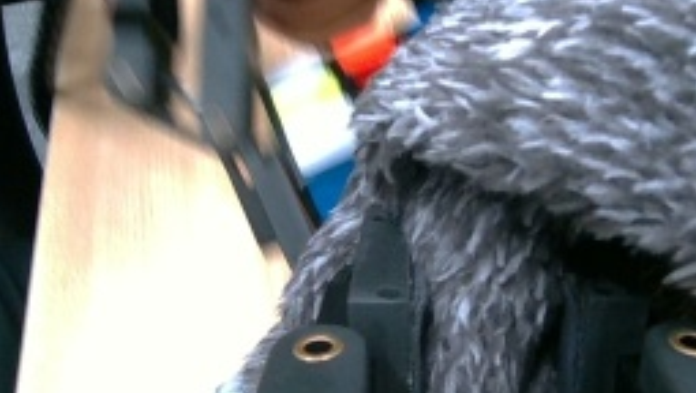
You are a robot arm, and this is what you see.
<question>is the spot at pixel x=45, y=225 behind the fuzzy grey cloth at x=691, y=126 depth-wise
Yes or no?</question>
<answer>yes</answer>
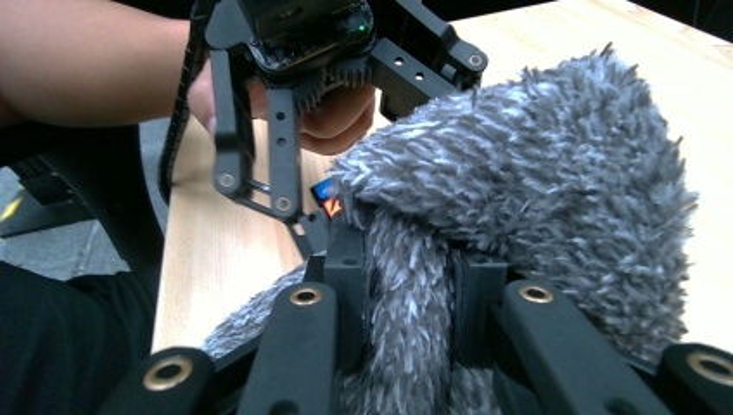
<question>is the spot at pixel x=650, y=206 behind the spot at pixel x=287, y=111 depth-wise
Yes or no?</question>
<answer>no</answer>
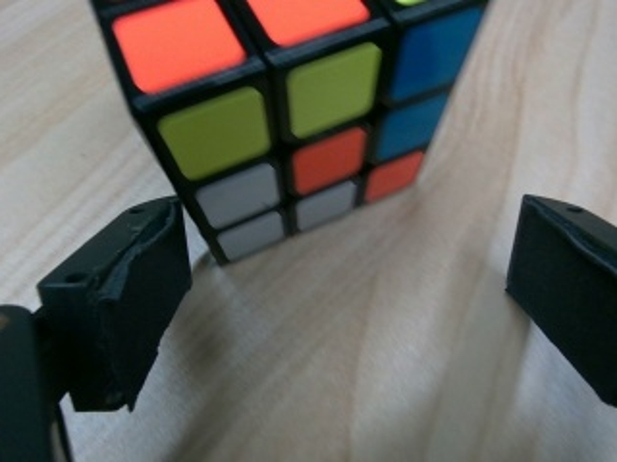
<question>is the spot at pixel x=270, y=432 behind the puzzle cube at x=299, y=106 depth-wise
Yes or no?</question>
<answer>yes</answer>
